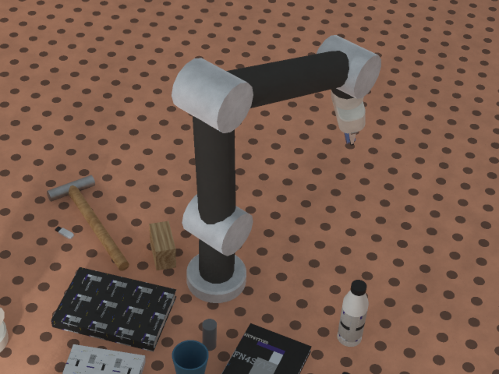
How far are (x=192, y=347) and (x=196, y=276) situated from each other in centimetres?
20.2

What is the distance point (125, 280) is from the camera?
6.286 feet

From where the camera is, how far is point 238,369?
5.815 ft

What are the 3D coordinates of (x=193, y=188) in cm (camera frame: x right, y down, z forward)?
(-13.2, 0.3, 216.1)

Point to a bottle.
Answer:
(353,315)

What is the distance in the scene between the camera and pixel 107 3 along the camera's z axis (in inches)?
107.28

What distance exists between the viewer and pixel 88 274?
192.3cm

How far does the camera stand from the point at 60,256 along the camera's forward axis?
6.521 feet

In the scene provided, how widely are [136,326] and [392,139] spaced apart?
864 mm

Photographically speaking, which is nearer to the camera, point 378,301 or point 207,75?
point 207,75

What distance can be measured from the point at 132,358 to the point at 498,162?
1.057m

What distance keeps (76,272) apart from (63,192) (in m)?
0.252

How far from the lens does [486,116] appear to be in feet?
7.885

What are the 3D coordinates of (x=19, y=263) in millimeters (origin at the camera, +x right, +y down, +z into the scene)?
(-496, 165, 1968)

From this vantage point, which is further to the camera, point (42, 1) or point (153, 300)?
point (42, 1)

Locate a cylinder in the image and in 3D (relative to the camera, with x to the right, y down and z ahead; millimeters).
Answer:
(209, 333), at (-78, 287, 1784)

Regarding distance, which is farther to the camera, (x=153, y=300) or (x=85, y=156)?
(x=85, y=156)

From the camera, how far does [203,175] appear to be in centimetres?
168.9

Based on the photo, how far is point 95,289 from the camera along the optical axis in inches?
74.58
